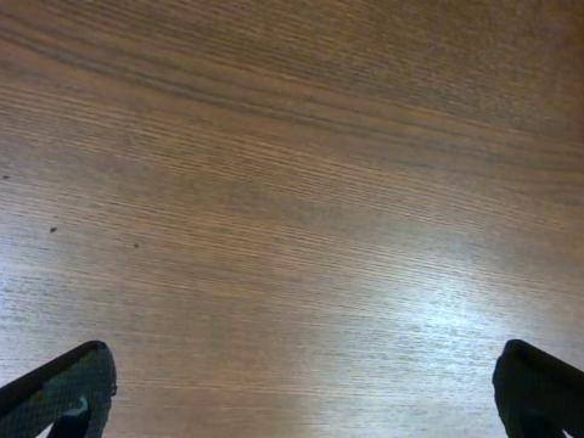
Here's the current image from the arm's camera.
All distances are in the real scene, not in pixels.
As the crow flies, point (32,168) to point (211,408) is 7.2 in.
The distance from the camera to point (76,276) is 8.7 in.
The vector from point (76,276) to point (178,251) has a length of 2.2 in.
A straight line from point (16,309) to point (101,105) would be 4.9 in long.
Point (455,347) has a depth from the camera of 10.9 in.
The depth of point (211,408) is 10.5 in.
Of the two, point (101,105) and point (178,251), the farther is point (178,251).
